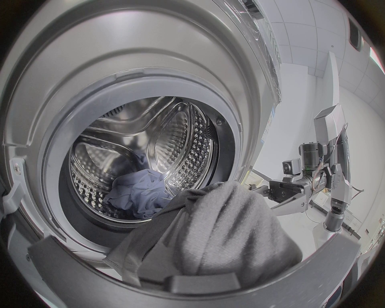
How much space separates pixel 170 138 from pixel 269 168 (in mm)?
2365

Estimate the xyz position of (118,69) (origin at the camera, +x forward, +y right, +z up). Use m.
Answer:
(0.048, -0.050, 0.056)

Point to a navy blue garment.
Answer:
(137, 192)

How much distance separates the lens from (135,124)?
31.0 cm

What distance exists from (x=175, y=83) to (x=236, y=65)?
104 millimetres

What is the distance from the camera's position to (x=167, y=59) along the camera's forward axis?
0.066 metres

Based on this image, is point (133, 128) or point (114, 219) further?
point (133, 128)

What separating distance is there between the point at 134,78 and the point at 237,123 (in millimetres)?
148

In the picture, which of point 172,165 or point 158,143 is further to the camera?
point 172,165

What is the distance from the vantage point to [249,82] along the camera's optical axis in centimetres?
13.4

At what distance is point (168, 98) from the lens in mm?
361

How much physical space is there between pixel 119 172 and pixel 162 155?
192mm

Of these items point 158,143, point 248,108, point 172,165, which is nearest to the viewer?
point 248,108

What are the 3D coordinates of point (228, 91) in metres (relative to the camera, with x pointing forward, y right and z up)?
(0.125, 0.050, 0.085)

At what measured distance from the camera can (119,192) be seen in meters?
0.292

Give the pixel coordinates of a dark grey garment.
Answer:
(216, 236)

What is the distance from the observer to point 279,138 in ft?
5.780

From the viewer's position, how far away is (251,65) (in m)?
0.111

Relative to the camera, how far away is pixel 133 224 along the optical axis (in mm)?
201
